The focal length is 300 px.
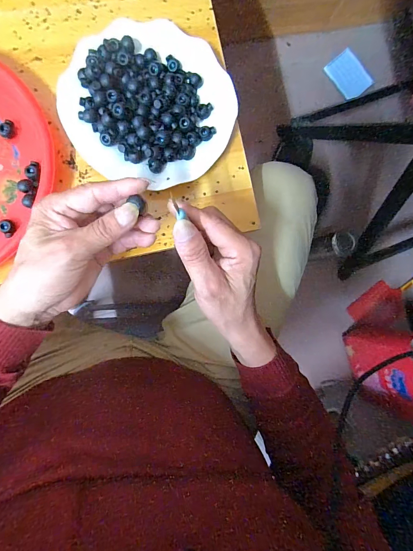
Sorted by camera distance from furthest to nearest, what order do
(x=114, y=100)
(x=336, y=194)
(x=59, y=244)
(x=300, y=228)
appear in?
1. (x=336, y=194)
2. (x=300, y=228)
3. (x=114, y=100)
4. (x=59, y=244)

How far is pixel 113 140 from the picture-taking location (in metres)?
0.328

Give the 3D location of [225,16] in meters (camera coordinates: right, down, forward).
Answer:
(0.050, -0.685, 0.784)

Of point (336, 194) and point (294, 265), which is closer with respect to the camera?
point (294, 265)

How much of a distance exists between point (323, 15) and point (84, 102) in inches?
33.24

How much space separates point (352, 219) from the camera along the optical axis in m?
0.825

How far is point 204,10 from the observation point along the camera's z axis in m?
0.359

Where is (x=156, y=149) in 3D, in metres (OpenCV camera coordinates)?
(-0.054, -0.137, 0.325)

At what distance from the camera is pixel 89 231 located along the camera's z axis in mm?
237

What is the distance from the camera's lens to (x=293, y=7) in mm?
797

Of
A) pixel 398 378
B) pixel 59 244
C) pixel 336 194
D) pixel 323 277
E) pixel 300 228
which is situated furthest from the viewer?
pixel 323 277

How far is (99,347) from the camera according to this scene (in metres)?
0.439

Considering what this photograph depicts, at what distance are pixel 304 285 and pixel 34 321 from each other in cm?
89.6

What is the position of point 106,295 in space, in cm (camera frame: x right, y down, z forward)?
(-28.3, 5.5, 85.6)

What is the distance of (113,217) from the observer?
24.3 centimetres

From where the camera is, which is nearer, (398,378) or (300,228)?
(300,228)

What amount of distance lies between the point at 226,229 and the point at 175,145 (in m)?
0.138

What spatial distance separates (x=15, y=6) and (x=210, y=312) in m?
0.409

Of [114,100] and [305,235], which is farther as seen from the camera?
[305,235]

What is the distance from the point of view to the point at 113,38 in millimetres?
324

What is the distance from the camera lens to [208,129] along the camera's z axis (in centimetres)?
33.4

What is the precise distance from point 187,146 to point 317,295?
789mm

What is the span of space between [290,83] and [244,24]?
0.212 m
